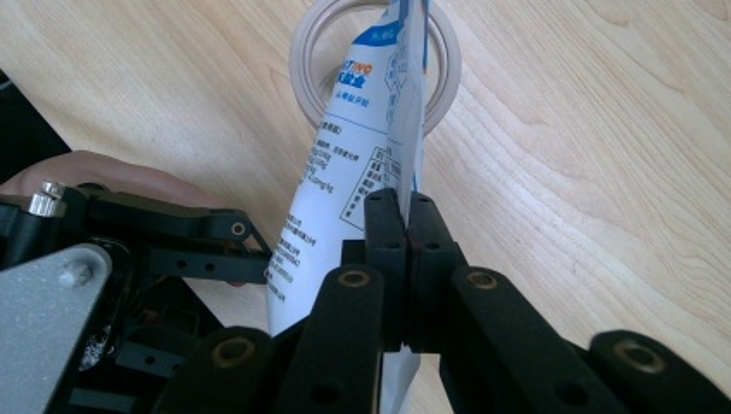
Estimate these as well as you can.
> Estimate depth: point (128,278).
13.3 centimeters
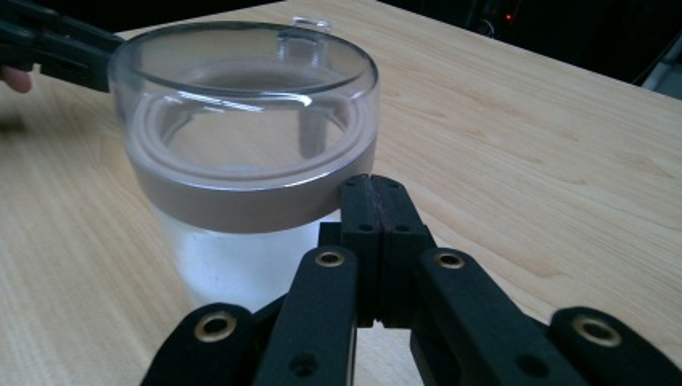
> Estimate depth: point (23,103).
26.9 centimeters
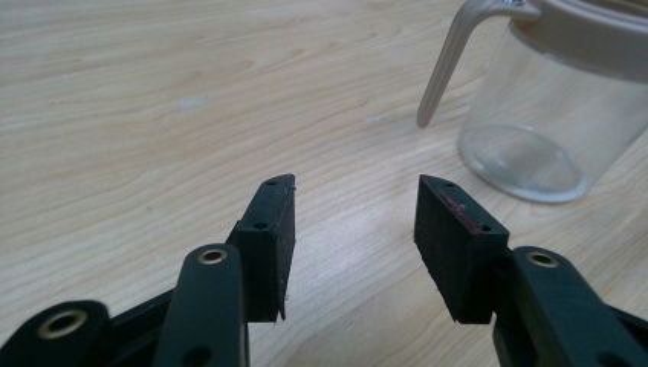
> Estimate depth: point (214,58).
27.0 centimeters
